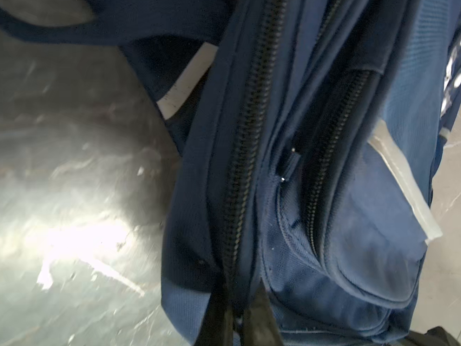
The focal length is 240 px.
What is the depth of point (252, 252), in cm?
7.6
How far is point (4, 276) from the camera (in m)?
0.10
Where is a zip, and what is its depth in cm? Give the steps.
Location: (355, 78)
Opposite edges: (307, 233), (354, 70)
Span in pixels = √((354 - 307)² + (233 - 70)²) = 170 px
True span ≈ 6.1 cm
Distance = focal length × true span / span in pixels = 240 × 6.1 / 170 = 8.6 cm
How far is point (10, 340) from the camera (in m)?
0.11
